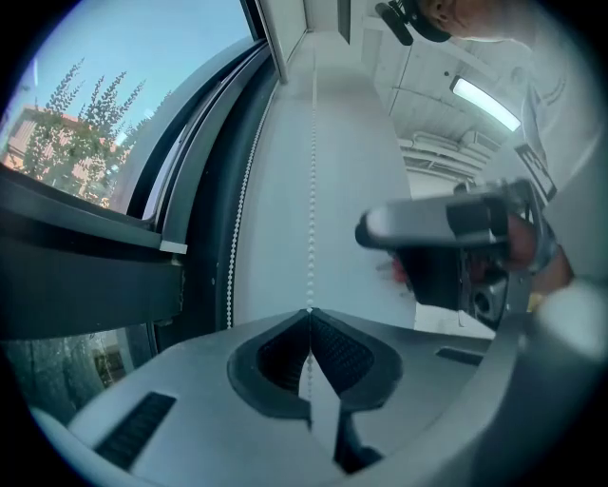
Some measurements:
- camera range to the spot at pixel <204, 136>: 13.3 centimetres
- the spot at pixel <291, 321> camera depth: 8.7 centimetres
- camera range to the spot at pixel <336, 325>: 7.9 centimetres
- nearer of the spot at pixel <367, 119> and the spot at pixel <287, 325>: The spot at pixel <287, 325>
